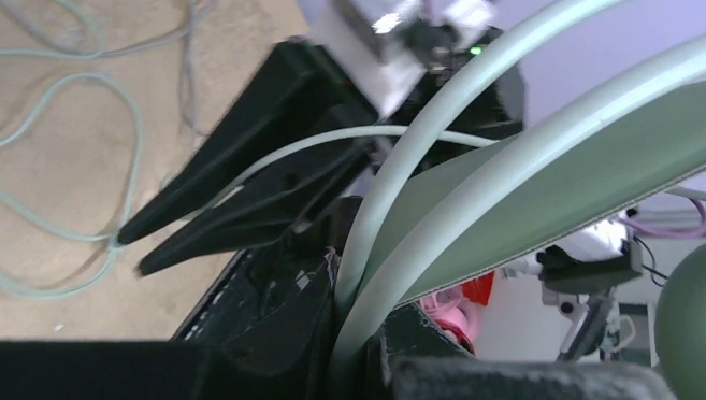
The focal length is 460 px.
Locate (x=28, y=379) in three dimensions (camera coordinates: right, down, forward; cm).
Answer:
(-2.3, 1.3, 3.5)

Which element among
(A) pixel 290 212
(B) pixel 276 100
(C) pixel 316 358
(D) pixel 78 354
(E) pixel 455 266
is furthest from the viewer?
(A) pixel 290 212

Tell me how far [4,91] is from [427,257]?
0.434 m

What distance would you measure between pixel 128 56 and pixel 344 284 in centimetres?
46.7

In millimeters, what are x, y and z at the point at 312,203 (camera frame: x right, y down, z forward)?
(-21, 2, 251)

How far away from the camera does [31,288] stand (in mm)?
399

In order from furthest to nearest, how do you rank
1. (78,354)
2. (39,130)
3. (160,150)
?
(160,150), (39,130), (78,354)

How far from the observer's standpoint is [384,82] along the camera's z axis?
0.218m

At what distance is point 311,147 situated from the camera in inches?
8.73

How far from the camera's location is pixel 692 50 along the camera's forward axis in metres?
0.069

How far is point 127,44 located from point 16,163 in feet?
0.524

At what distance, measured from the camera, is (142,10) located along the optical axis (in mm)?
493

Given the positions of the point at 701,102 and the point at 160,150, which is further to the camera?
the point at 160,150

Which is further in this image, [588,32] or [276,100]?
[588,32]

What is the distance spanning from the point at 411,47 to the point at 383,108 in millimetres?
36

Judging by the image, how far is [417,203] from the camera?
0.107 metres

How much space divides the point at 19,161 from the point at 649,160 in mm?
453

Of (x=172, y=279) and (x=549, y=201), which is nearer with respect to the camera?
(x=549, y=201)

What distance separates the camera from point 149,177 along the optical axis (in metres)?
0.493

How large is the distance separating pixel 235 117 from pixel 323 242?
0.384m

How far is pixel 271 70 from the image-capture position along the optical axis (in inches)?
8.66

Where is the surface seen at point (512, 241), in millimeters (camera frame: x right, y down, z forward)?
(32, 8, 92)

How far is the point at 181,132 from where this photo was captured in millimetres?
527
